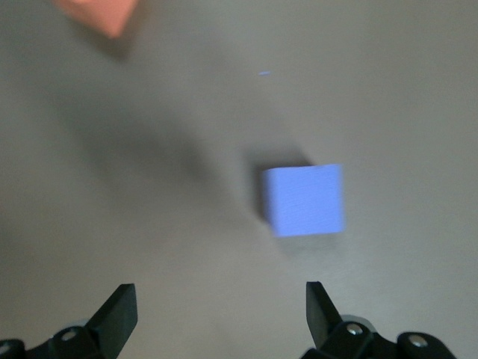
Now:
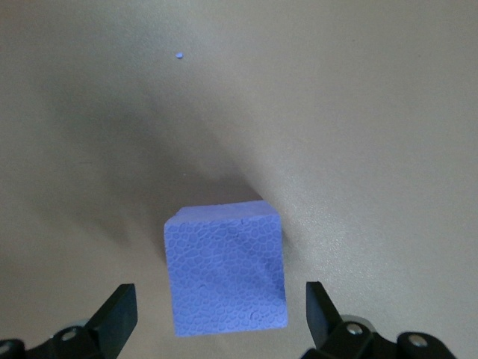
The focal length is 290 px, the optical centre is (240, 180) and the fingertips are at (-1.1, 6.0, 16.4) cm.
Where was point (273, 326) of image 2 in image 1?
[334, 230]
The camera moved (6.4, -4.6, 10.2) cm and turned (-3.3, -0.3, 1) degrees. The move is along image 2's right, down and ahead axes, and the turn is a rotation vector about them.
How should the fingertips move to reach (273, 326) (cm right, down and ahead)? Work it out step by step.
Match in image 1: (334, 230)
Lens distortion: small
Without the rotation = (334, 230) rotated by (3.3, 0.3, -1) degrees = (336, 211)
Disparity in y = 211 − 326 = -115 px
Pixels from centre = 211 − 180 = 31 px
Depth = (focal length × move down − pixels from centre × move ahead) / disparity = (290 × (-4.6) − 31 × 10.2) / (-115) = (-1334 − 316.2) / (-115) = -1650.2 / (-115) = 14.3 cm
Right of the camera = (x − centre x) × depth / focal length = (273 − 240) × 14.3 / 290 = 1.6 cm
Down from the camera = (y − centre y) × depth / focal length = (326 − 180) × 14.3 / 290 = 7.2 cm
Offset = (right, down, depth) − fingertips = (1.6, 7.2, 14.3) − (-1.1, 6.0, 16.4) = (2.7, 1.2, -2.1) cm
Between the fingers? maybe
